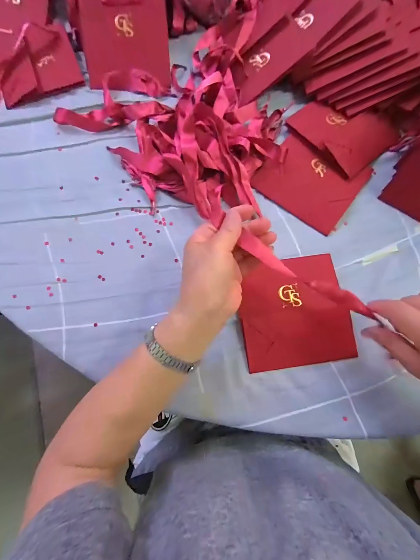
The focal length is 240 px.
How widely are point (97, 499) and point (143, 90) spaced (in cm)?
54.9

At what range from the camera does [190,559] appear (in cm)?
16.6

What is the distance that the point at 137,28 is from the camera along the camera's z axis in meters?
0.398

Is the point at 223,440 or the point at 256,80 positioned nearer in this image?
the point at 223,440

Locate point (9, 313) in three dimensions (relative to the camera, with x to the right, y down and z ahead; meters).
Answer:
(-0.261, 0.044, 0.311)

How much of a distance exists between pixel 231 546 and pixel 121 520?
0.088 meters

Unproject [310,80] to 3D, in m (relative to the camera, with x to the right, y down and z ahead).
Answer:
(0.164, -0.326, 0.391)

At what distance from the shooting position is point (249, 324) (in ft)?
1.010

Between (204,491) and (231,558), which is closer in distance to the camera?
(231,558)

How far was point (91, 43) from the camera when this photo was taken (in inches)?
15.98

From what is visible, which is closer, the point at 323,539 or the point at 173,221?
the point at 323,539

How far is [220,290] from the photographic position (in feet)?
0.732

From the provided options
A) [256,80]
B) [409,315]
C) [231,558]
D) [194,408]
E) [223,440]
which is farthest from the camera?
[256,80]

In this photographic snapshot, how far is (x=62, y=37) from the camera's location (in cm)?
42.7

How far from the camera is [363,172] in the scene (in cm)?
37.1

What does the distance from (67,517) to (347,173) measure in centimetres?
49.0

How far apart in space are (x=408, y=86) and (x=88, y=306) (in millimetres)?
563

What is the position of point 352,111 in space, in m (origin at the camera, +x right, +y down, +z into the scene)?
(0.229, -0.270, 0.385)

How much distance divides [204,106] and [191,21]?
275 mm

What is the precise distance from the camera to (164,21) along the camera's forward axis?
15.72 inches

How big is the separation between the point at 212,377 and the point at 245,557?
15.1 cm

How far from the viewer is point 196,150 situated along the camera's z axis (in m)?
0.329

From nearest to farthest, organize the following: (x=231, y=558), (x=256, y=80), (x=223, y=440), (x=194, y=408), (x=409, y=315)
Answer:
(x=231, y=558)
(x=409, y=315)
(x=194, y=408)
(x=223, y=440)
(x=256, y=80)
